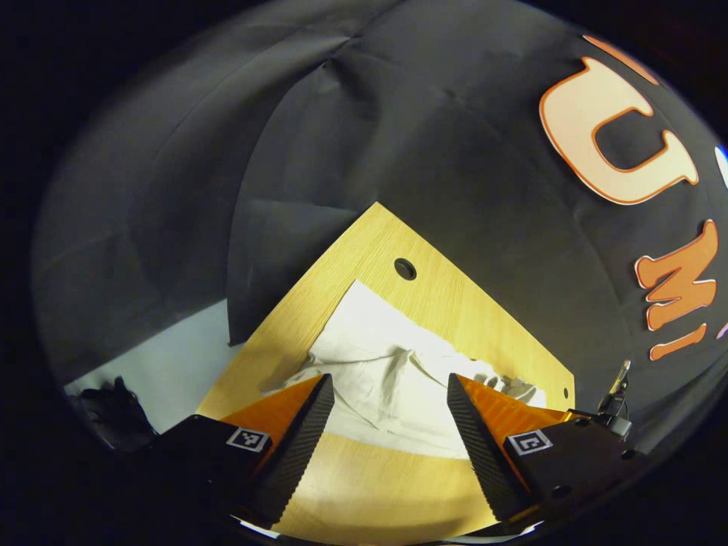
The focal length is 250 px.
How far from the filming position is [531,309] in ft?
1.765

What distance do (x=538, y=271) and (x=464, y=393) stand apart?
1.601 ft

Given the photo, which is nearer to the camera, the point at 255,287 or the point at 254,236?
the point at 254,236

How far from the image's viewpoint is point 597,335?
47.2cm

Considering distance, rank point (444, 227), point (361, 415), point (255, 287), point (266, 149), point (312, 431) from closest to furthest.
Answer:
point (312, 431), point (361, 415), point (266, 149), point (444, 227), point (255, 287)

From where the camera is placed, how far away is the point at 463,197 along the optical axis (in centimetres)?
42.2

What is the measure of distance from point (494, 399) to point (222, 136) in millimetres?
429

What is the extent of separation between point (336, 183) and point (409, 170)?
0.489ft

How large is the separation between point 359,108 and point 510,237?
15.79 inches

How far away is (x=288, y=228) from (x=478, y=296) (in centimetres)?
50.6

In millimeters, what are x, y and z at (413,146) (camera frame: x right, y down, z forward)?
(82, -260, 378)

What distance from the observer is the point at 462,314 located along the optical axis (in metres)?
0.499

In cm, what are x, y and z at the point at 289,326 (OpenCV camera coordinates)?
(-9.8, 7.7, 29.8)

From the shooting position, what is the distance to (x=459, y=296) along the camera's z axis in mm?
533

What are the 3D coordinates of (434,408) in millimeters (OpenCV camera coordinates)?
(104, 242, 315)

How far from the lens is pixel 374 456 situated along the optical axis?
0.229 metres

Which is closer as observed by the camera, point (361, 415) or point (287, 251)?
point (361, 415)

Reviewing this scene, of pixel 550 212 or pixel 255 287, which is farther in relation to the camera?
pixel 255 287

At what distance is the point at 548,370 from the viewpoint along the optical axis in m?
0.584

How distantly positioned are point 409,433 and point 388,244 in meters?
0.403

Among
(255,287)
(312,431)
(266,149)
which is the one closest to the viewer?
(312,431)

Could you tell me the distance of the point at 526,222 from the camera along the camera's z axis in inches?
15.16

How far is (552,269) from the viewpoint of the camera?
0.423 m
